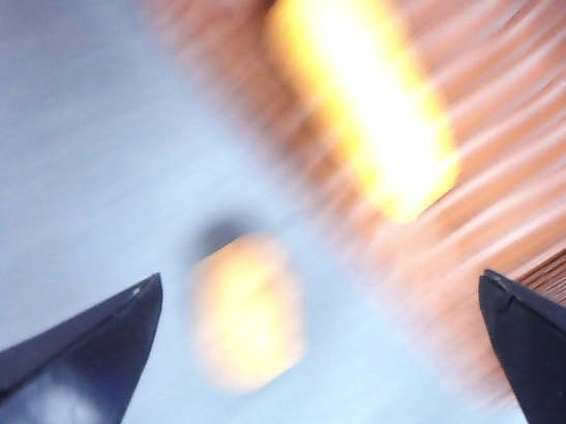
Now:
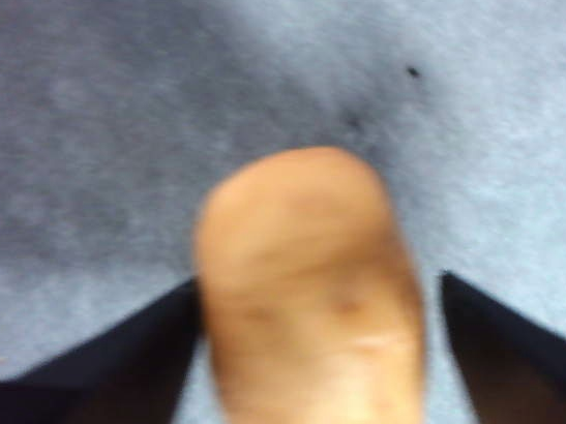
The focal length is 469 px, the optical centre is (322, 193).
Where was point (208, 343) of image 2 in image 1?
moved
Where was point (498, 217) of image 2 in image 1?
[335, 283]
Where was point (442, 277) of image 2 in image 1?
on the gripper
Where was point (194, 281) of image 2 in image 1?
on the gripper
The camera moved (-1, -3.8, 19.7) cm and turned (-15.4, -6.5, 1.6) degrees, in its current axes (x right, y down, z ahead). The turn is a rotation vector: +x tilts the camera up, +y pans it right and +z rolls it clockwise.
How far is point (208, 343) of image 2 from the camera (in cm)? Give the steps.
In image 1: it moved, so can't triangulate
Depth by eye ≈ 10.7 cm
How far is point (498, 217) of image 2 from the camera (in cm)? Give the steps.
In image 1: (335, 283)
Lens distortion: small
Without the rotation = (335, 283) rotated by (15.4, 6.5, -1.6) degrees = (389, 155)
Parallax in x = 389 - 498 = -109 px
Pixels from centre = 389 - 322 = 67 px
Depth = (focal length × move right - pixels from centre × move ahead) / parallax = (469 × (-1) - 67 × 19.7) / (-109) = (-469 - 1319.9) / (-109) = -1788.9 / (-109) = 16.4 cm
